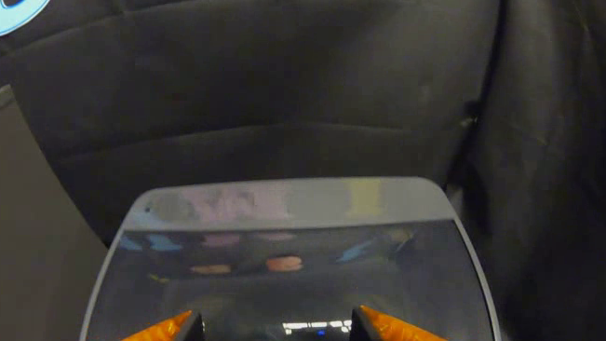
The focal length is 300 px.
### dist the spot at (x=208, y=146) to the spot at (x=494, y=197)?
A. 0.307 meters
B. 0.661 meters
B

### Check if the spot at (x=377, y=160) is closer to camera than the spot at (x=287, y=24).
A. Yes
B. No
B

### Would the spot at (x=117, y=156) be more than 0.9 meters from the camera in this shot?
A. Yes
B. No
B

